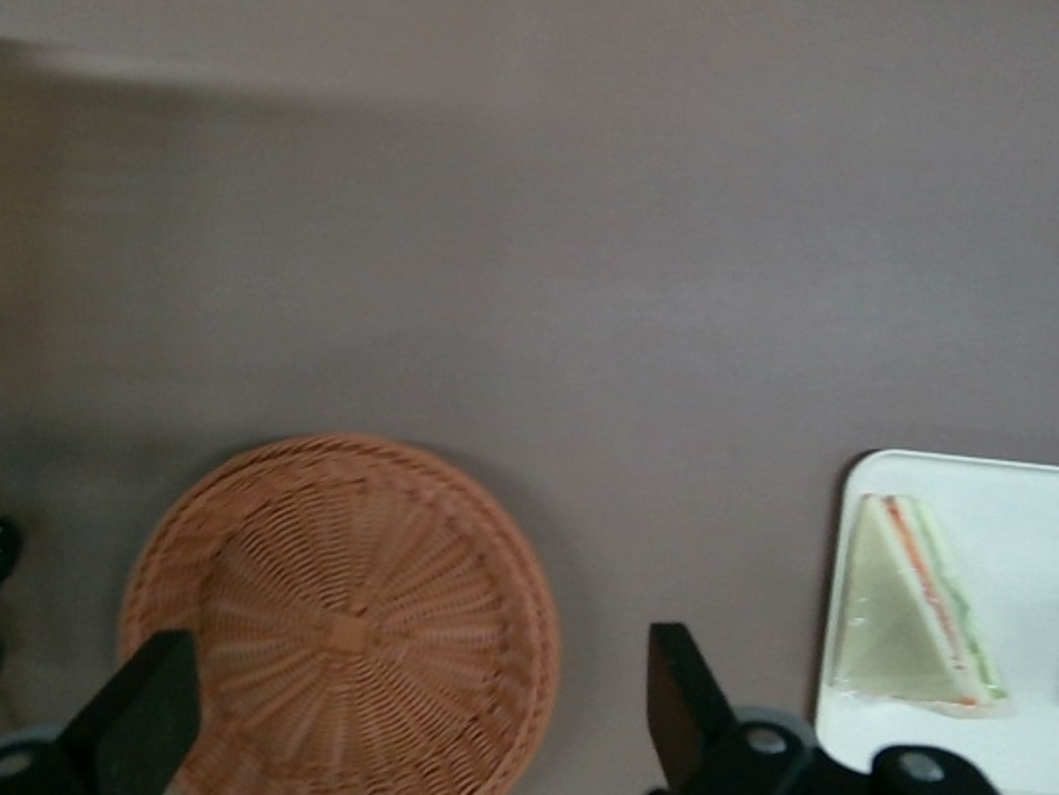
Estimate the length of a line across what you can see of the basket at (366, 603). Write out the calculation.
Real span ≈ 29.1 cm
Edges: (122, 637), (557, 637)
Span in the image = 557 - 122 = 435 px
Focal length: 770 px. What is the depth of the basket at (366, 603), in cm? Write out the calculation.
Distance = focal length · real span / span in the image = 770 · 29.1 / 435 = 51.5 cm
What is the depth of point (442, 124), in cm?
55.7
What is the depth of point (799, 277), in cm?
56.1
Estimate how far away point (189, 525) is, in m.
0.521
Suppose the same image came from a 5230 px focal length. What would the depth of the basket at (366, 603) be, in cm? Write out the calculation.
Distance = focal length · real span / span in the image = 5230 · 29.1 / 435 = 349.9 cm
